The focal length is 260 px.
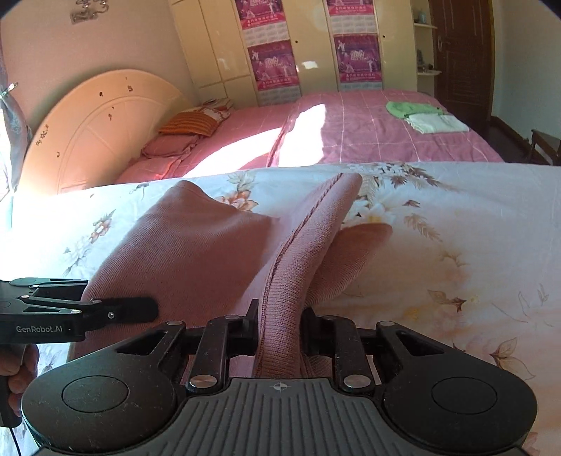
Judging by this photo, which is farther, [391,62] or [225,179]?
[391,62]

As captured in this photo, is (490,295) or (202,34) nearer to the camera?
(490,295)

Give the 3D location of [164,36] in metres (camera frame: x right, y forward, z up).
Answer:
(-0.968, 1.485, 1.693)

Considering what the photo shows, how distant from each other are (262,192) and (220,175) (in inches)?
4.41

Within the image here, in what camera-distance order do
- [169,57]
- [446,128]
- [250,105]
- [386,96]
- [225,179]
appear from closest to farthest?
[225,179] → [446,128] → [386,96] → [169,57] → [250,105]

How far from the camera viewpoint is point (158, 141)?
1447mm

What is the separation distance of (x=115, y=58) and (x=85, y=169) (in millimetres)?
826

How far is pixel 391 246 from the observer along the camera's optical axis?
26.0cm

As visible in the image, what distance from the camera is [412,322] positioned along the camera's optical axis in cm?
20.0

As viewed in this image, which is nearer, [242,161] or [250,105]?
[242,161]

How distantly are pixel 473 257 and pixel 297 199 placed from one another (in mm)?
229

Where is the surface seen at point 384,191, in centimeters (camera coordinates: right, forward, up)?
(13.3, 32.1, 6.7)

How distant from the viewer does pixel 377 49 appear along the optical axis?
1.619 meters

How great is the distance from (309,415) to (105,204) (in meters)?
0.588

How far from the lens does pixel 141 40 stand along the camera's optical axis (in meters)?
1.272

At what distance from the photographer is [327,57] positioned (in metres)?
1.754

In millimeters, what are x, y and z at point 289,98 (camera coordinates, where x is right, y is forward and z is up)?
(63, 2065, 1279)

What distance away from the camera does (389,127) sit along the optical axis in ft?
3.290

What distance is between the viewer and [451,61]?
1760mm

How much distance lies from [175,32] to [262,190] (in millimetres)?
2349

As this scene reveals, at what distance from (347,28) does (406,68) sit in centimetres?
60.4

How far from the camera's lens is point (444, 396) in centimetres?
4.6

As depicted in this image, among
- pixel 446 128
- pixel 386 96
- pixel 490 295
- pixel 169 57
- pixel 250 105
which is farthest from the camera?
pixel 250 105
